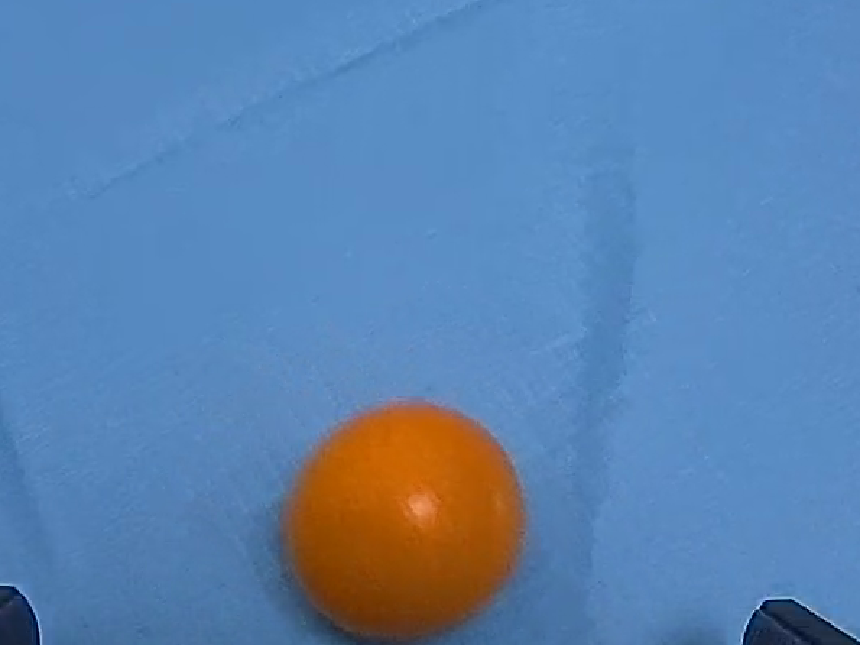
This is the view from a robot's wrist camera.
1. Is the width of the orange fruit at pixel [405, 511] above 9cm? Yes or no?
no
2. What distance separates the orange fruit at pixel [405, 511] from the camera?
15.9cm
